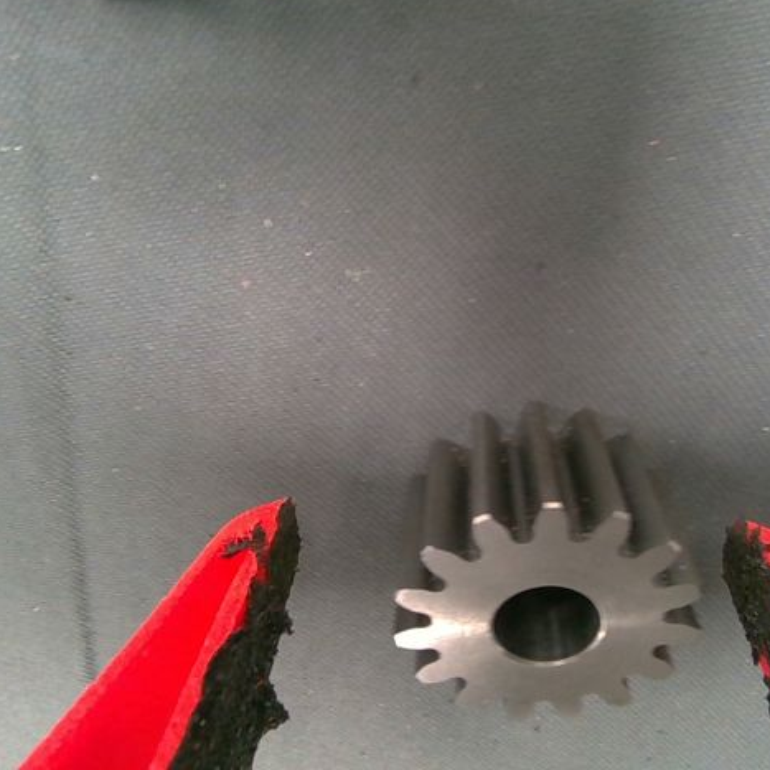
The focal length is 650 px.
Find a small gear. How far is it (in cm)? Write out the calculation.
Location: (558, 604)
Opposite edges: (522, 714), (594, 416)
Apparent size = √((594 − 522)² + (714 − 416)²) = 307 px
True size ≈ 4.6 cm
Distance from the camera = focal length × true size ÷ apparent size = 650 × 4.6 ÷ 307 = 9.7 cm
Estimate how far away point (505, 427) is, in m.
0.104
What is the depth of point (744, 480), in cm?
10.9
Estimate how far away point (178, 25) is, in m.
0.078
